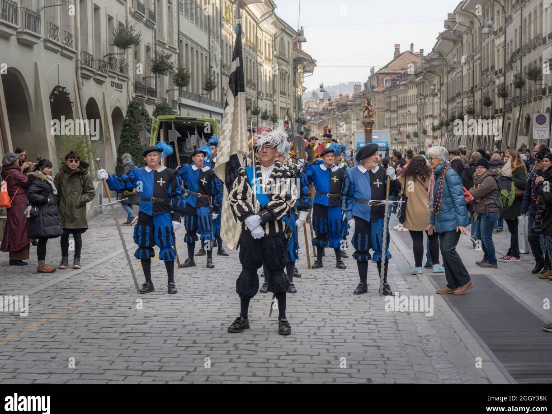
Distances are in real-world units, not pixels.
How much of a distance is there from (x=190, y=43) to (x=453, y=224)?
37842mm

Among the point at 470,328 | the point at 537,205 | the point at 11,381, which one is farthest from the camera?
the point at 537,205

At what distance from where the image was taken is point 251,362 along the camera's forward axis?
21.0 ft

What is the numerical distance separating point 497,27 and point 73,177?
151ft

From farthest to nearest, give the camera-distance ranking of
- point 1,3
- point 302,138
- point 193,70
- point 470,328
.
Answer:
point 193,70 → point 302,138 → point 1,3 → point 470,328

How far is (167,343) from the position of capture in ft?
23.2

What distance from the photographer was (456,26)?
64.3 m

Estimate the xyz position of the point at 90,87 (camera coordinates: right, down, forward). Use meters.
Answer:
(-6.70, -4.30, 27.58)

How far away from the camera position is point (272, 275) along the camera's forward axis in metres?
7.51

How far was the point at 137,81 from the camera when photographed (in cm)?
3401

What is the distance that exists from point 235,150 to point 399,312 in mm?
2612

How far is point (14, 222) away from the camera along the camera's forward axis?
12428mm

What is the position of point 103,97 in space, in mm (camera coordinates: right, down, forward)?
(-6598, -4189, 29161)

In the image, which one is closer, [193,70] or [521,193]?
[521,193]

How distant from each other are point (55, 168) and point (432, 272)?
572 inches

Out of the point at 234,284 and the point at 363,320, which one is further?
the point at 234,284

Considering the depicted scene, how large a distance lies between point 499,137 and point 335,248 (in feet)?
135

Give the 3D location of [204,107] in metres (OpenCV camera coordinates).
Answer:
(-4.54, -6.29, 48.20)

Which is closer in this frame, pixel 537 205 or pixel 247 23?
pixel 537 205

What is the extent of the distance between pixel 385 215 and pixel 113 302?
3.57 meters

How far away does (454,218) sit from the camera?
31.8 ft

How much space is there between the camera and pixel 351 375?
235 inches

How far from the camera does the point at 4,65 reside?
62.3 feet
